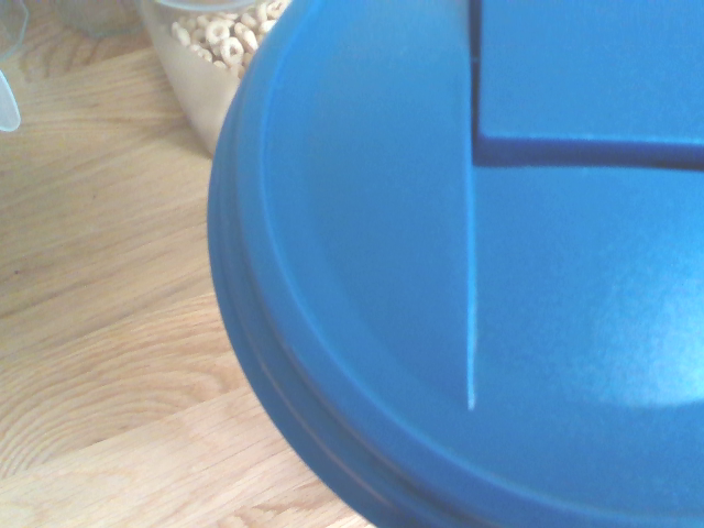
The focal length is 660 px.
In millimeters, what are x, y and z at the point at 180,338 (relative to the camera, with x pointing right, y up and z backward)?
(-78, -33, -305)

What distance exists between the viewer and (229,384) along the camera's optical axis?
29.9 centimetres

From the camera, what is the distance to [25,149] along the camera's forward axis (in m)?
0.34

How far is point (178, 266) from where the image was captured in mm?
318

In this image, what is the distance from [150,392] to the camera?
296mm

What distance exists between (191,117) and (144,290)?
0.281ft

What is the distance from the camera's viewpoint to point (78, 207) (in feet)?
1.07

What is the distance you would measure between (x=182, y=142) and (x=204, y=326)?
0.10 m

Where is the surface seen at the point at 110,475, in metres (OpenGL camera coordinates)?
(-0.101, -0.089, -0.283)

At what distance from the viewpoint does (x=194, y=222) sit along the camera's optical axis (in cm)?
32.6

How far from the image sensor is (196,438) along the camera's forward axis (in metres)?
0.29

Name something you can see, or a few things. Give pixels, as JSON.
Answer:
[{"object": "blue lid", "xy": [440, 275]}, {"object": "cereal jar", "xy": [215, 45]}]

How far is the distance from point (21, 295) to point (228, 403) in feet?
0.36

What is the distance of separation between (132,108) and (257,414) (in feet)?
0.57

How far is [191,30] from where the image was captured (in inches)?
10.76
